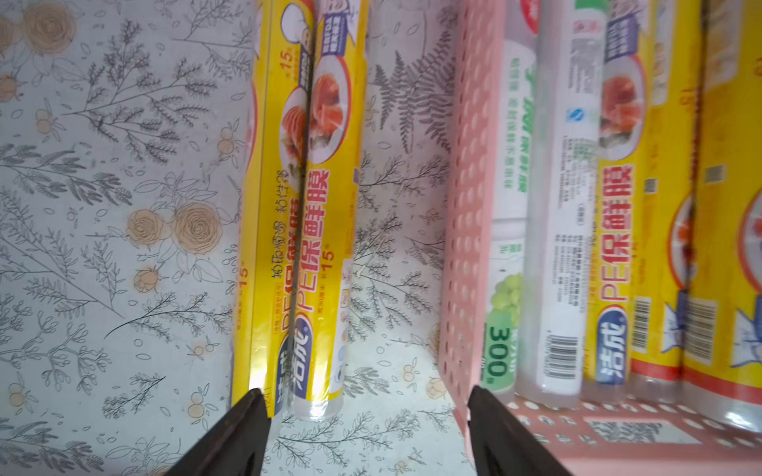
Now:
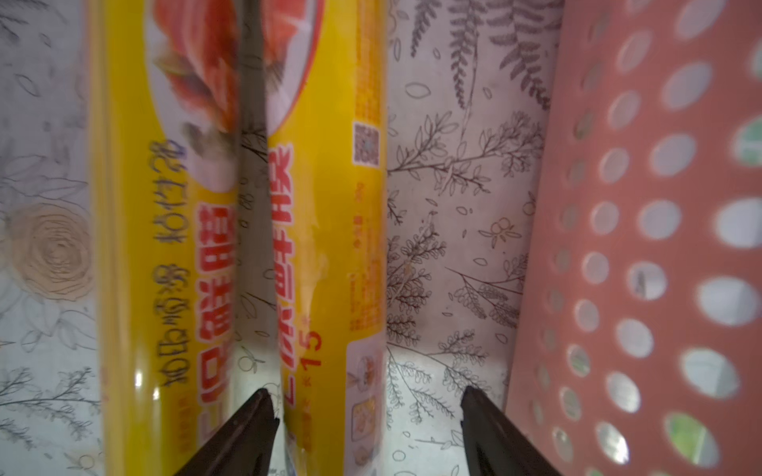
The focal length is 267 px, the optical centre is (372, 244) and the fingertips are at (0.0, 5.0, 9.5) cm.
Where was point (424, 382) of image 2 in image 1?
[393, 303]
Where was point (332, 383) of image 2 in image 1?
[336, 276]
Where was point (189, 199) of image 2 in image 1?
[288, 194]
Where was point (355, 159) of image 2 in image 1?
[353, 181]
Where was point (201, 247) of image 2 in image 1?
[290, 216]
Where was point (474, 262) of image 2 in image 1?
[418, 233]
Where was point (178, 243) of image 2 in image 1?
[283, 212]
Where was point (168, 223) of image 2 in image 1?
[280, 203]
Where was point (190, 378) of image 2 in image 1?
[282, 276]
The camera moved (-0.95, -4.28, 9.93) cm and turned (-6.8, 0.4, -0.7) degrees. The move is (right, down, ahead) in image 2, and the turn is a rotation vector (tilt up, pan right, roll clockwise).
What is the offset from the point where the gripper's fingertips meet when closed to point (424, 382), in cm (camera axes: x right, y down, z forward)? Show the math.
In image 1: (393, 303)
Lens distortion: small
Corrected for the turn = (393, 303) rotated by (6.8, -0.4, 0.7) degrees = (390, 271)
Shift in y = 271 - 382 = -111 px
Pixels from centre = 271 - 244 = 27 px
Depth = (focal length * move down - pixels from centre * move ahead) / shift = (267 * (-4.28) - 27 * 9.93) / (-111) = (-1142.76 - 268.11) / (-111) = -1410.87 / (-111) = 12.7 cm
Right of the camera ≈ 2.5 cm
Down from the camera ≈ 6.1 cm
From the fingertips = (right, down, depth) - fingertips = (2.5, 6.1, 12.7) - (0.0, 5.0, 9.5) = (2.5, 1.1, 3.2) cm
Would the fingertips close on that exact spot? no
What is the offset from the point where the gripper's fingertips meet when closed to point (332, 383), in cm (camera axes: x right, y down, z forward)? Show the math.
In image 1: (336, 276)
Lens distortion: small
Corrected for the turn = (336, 276) rotated by (6.8, -0.4, 0.7) degrees = (334, 244)
Shift in y = 244 - 383 = -139 px
Pixels from centre = 244 - 244 = 0 px
Depth = (focal length * move down - pixels from centre * move ahead) / shift = (267 * (-4.28) - 0 * 9.93) / (-139) = (-1142.76 - 0) / (-139) = -1142.76 / (-139) = 8.2 cm
Right of the camera ≈ -1.2 cm
Down from the camera ≈ 4.0 cm
From the fingertips = (right, down, depth) - fingertips = (-1.2, 4.0, 8.2) - (0.0, 5.0, 9.5) = (-1.2, -1.0, -1.3) cm
Would the fingertips close on that exact spot? maybe
